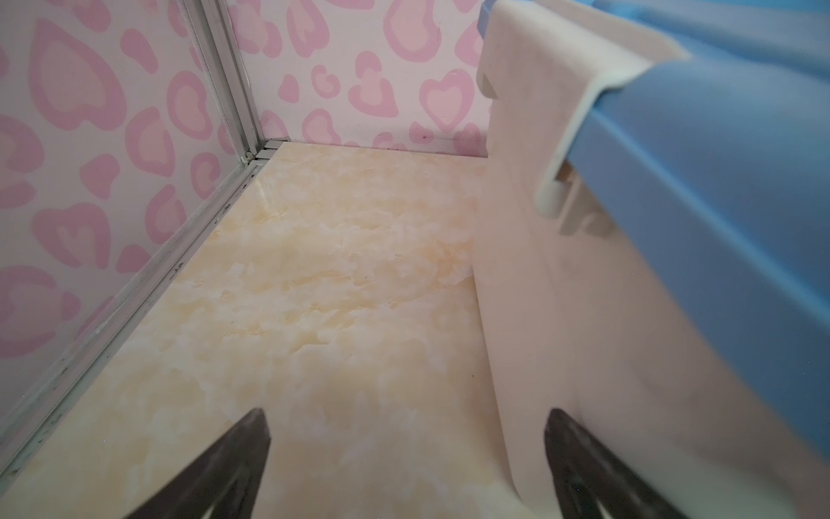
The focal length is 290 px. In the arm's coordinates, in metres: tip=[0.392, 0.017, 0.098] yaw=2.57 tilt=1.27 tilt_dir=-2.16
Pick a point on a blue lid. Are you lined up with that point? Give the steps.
Blue lid: at (707, 175)
Spot straight below the gripper: (395, 488)
Offset right in the image ≈ 0.042 m
Offset up in the image ≈ 0.005 m
Image right, in the arm's axes = (cos(yaw), sin(yaw)) = (cos(2.57), sin(2.57)) = (-0.841, 0.541)
Image up, in the arm's axes = (-sin(yaw), cos(yaw)) = (-0.541, -0.841)
Move = offset right × image right + offset up × image up = 0.042 × (-0.841, 0.541) + 0.005 × (-0.541, -0.841) = (-0.038, 0.019) m
New position = tip + move = (0.392, 0.017) + (-0.038, 0.019) = (0.354, 0.036) m
Distance to move = √((-0.038)² + 0.019²) = 0.042 m
Lined up (within 0.02 m)? 0.042 ≥ 0.02, so no
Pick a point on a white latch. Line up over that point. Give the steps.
White latch: at (560, 51)
Spot straight below the gripper: (395, 488)
Offset right in the image ≈ 0.035 m
Offset up in the image ≈ 0.050 m
Image right, in the arm's axes = (cos(yaw), sin(yaw)) = (cos(2.57), sin(2.57)) = (-0.841, 0.541)
Image up, in the arm's axes = (-sin(yaw), cos(yaw)) = (-0.541, -0.841)
Move = offset right × image right + offset up × image up = 0.035 × (-0.841, 0.541) + 0.050 × (-0.541, -0.841) = (-0.056, -0.023) m
New position = tip + move = (0.392, 0.017) + (-0.056, -0.023) = (0.336, -0.006) m
Distance to move = √((-0.056)² + (-0.023)²) = 0.061 m
Already lined up (within 0.02 m)? 0.061 ≥ 0.02, so no
